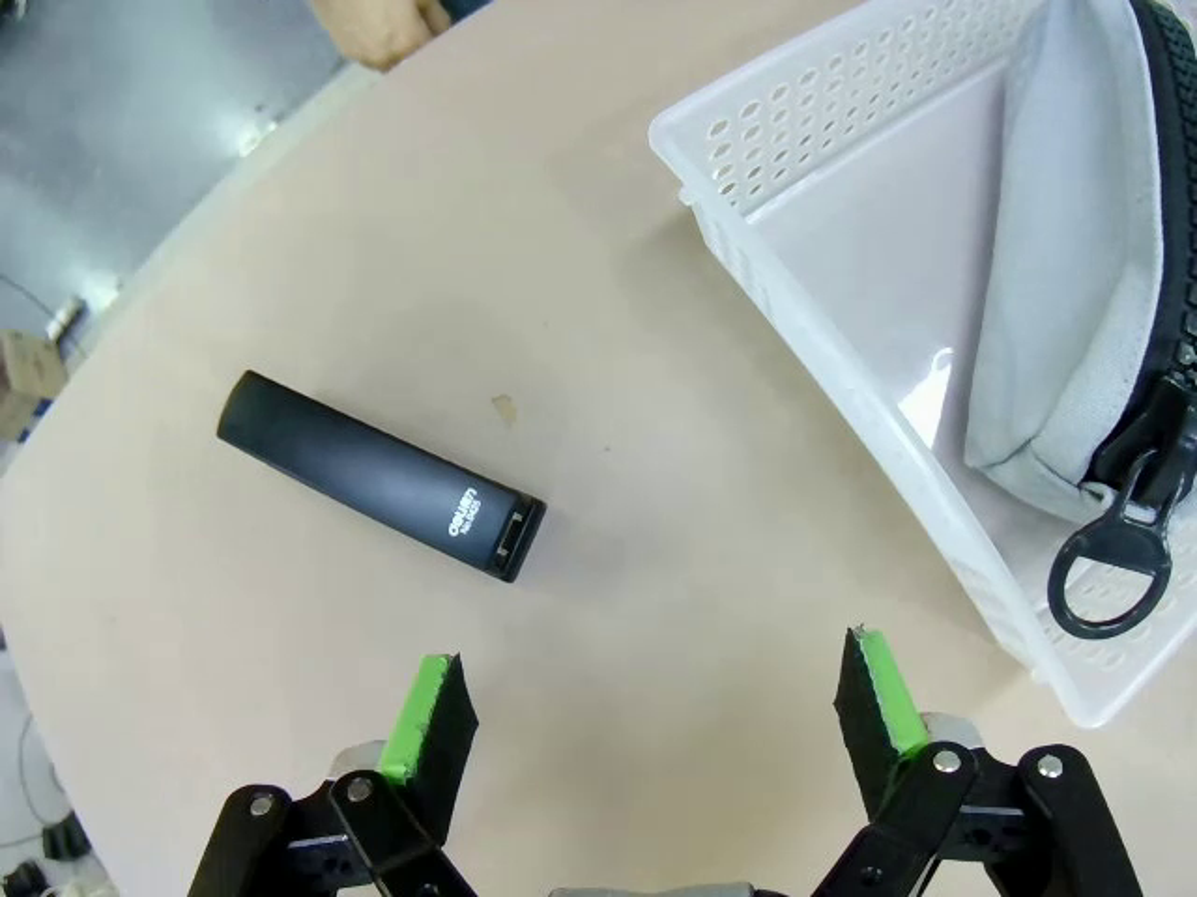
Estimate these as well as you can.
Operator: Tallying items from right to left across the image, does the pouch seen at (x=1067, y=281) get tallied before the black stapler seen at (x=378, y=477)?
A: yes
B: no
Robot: A
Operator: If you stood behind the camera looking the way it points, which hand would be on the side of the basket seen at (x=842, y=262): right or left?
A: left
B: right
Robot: B
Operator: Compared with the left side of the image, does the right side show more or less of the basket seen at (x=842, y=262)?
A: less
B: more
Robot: B
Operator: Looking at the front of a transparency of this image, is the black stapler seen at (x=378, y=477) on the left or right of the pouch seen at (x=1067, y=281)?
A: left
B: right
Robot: A
